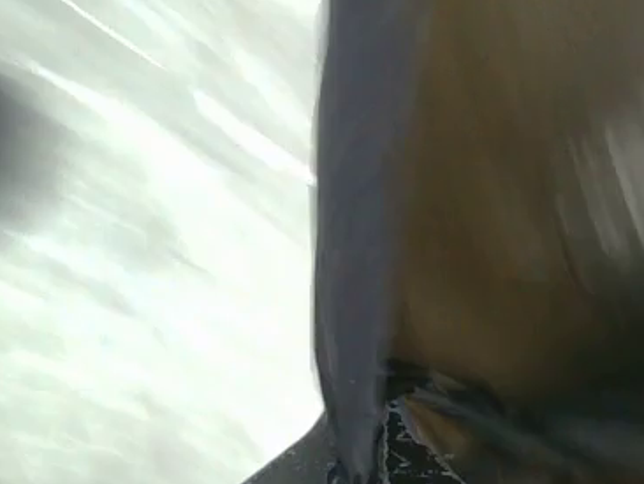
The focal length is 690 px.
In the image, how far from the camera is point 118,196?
43.8cm

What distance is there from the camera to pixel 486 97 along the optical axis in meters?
0.34

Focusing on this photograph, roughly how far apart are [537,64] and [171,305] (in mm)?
246

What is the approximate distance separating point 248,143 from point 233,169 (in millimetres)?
18

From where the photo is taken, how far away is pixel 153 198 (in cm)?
43.1

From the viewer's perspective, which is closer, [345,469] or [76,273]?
[345,469]

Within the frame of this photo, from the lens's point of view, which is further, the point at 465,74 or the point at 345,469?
the point at 465,74

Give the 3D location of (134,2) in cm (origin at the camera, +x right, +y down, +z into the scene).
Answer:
(-11.3, -14.4, 44.9)

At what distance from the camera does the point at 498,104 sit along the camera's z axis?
0.34 metres

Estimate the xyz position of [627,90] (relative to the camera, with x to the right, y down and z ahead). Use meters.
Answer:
(0.149, -0.074, 0.329)

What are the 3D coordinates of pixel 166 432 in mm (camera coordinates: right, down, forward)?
(-92, 113, 411)

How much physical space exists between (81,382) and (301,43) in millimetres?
242

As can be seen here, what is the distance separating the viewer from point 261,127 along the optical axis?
0.41 metres

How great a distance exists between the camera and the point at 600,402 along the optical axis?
315mm

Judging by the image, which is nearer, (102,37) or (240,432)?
(240,432)

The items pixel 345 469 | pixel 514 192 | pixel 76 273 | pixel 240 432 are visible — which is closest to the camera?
pixel 345 469

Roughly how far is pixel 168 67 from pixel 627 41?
0.26 m

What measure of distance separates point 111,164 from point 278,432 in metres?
0.19

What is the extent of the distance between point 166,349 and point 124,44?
188 mm

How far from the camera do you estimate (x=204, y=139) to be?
0.42 m

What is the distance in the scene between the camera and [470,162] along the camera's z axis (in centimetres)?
33.6

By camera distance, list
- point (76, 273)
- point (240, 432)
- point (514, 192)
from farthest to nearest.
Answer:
point (76, 273) → point (240, 432) → point (514, 192)

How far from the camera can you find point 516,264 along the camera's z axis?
0.33 meters
